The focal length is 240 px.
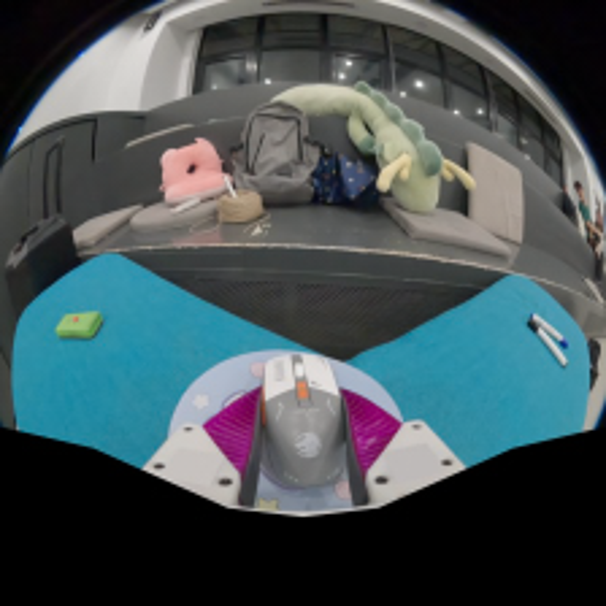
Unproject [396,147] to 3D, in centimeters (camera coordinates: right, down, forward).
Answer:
(30.4, -50.5, 60.7)

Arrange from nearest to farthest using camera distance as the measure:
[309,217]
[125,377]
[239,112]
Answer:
[125,377], [309,217], [239,112]

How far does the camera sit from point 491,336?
276mm

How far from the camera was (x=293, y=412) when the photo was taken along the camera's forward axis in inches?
5.47

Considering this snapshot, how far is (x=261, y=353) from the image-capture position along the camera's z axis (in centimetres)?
25.1

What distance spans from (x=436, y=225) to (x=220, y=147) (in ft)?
3.111

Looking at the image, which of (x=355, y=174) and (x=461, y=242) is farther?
(x=355, y=174)

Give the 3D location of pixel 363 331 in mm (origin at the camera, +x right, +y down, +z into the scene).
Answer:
(166, 80, 632)

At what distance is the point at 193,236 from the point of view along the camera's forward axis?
582mm

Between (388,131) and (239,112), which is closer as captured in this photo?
(388,131)

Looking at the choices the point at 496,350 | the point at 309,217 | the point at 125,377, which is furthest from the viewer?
the point at 309,217

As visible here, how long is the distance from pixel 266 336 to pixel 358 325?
387 mm

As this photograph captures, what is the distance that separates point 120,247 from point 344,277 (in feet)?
2.156

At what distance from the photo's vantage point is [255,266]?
0.547 m

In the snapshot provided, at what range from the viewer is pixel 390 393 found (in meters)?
0.210

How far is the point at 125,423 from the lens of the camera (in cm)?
15.4

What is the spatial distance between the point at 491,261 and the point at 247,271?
0.718 m

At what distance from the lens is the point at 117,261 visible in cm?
46.7

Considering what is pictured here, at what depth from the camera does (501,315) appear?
1.063ft

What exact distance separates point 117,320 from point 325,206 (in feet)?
2.613

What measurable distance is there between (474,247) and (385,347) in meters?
0.602

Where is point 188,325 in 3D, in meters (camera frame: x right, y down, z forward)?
(-0.153, 0.032, 0.288)

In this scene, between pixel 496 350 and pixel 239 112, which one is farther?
pixel 239 112
